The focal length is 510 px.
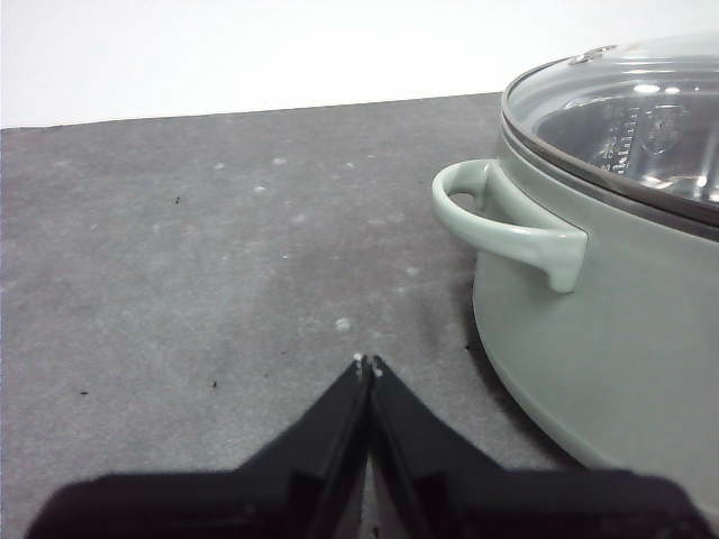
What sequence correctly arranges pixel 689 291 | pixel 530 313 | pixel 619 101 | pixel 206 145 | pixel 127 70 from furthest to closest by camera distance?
1. pixel 127 70
2. pixel 206 145
3. pixel 619 101
4. pixel 530 313
5. pixel 689 291

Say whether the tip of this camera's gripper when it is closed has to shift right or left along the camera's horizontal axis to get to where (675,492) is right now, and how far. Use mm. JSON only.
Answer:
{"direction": "right", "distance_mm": 33}

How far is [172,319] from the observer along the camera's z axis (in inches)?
13.42

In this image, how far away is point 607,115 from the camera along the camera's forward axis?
0.987 ft

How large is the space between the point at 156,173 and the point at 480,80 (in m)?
0.47

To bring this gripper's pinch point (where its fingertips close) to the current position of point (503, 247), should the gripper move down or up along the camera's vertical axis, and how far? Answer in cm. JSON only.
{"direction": "up", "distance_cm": 3.5}

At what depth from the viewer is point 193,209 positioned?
47.9 centimetres

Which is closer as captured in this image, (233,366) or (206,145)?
(233,366)

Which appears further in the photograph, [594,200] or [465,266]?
[465,266]

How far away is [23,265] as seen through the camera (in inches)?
16.02

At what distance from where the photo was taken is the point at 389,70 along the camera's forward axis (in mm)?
733

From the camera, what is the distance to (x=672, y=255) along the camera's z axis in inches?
6.06

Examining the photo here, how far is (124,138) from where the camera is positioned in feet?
2.17

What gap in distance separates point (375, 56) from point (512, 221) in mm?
589

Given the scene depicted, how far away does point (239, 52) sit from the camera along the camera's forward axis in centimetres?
69.5

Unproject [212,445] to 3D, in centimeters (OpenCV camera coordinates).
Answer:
(-7.8, 8.8, 25.7)

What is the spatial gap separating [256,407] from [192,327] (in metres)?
0.09

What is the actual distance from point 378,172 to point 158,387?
0.32 meters

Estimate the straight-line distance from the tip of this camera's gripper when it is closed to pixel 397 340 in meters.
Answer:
0.18

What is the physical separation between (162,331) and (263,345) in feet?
0.23

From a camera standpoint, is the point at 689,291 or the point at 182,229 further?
the point at 182,229

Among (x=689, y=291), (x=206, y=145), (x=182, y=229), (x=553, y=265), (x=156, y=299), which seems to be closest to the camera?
(x=689, y=291)

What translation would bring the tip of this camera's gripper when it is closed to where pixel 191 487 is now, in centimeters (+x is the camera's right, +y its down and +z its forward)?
(-1.9, -0.3, -7.7)

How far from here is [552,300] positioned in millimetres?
196

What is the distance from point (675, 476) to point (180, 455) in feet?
0.70

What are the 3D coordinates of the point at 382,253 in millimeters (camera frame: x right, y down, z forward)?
(11, -13, 400)

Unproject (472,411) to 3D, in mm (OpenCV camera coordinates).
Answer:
(54, 74, 266)
